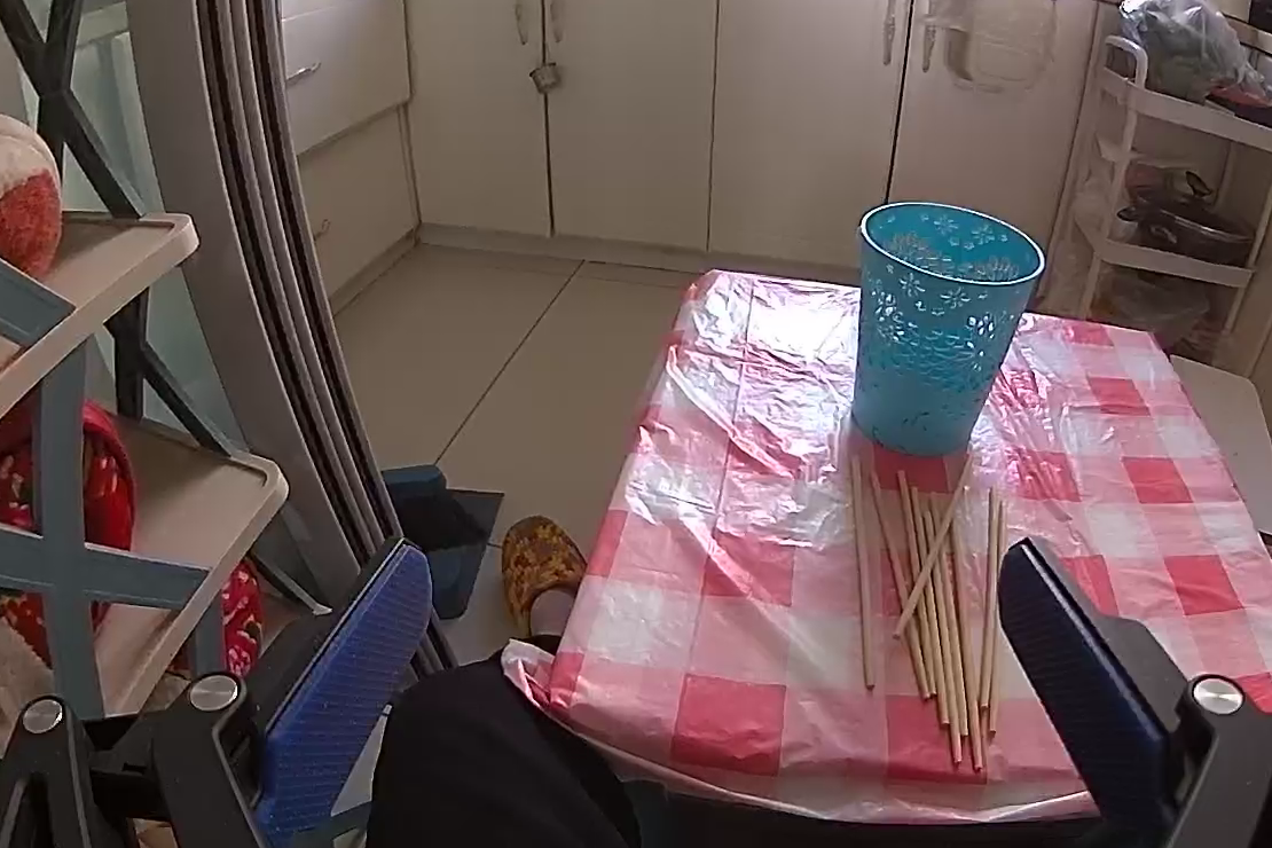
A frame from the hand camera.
Query: To guide a person at the camera from the blue perforated cup to the yellow patterned slipper, do I say go left or right?
Result: left
Query: For an arm entering from the right edge of the camera's view, which of the blue perforated cup or the yellow patterned slipper is first in line?
Result: the blue perforated cup
Query: Would the blue perforated cup have a bigger row number than the yellow patterned slipper in an image array where row 0 is the top?
Result: no
